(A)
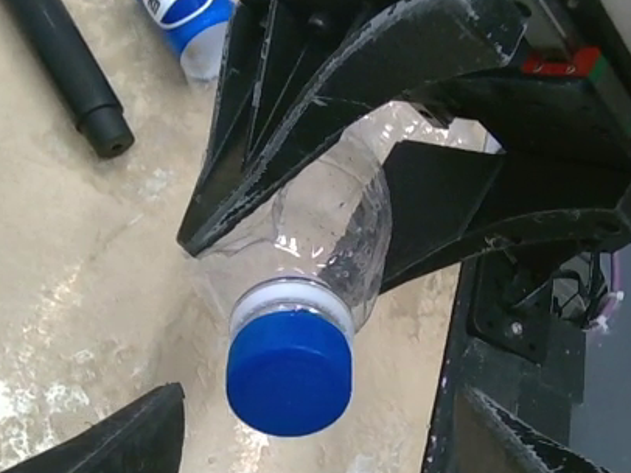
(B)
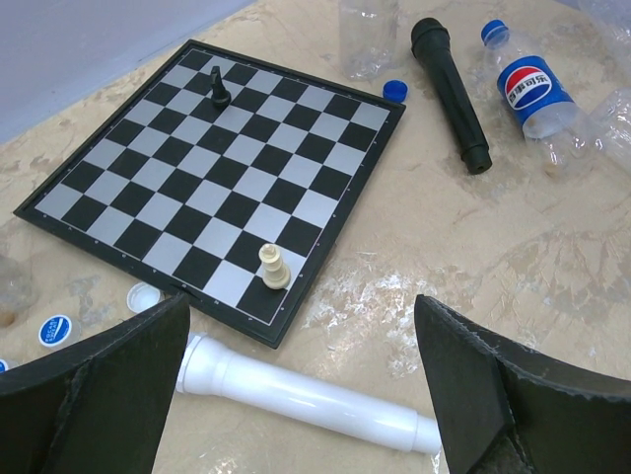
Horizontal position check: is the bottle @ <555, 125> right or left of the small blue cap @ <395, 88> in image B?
right
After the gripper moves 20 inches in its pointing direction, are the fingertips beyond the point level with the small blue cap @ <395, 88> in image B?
yes
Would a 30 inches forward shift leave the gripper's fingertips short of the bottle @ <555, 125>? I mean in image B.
no
